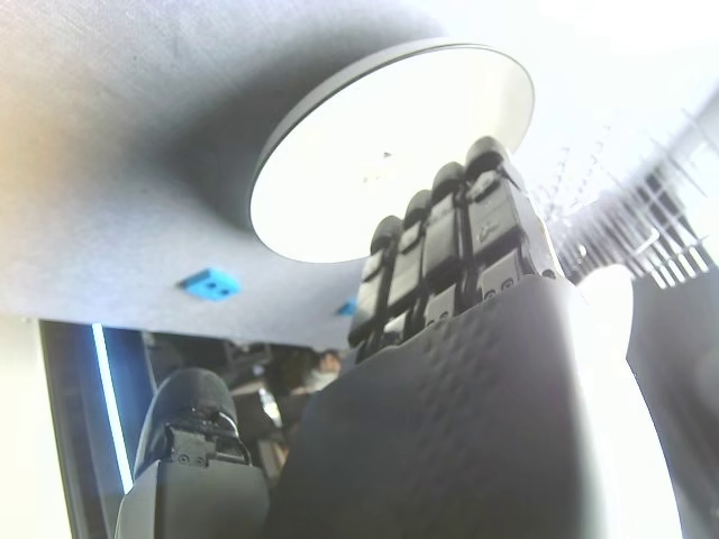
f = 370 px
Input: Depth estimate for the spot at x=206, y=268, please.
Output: 11.3 in
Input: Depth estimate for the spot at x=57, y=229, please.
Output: 7.5 in
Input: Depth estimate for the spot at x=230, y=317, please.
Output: 15.3 in
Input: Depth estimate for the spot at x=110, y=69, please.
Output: 5.3 in
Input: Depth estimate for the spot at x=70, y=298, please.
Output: 9.7 in
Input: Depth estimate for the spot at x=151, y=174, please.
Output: 7.3 in
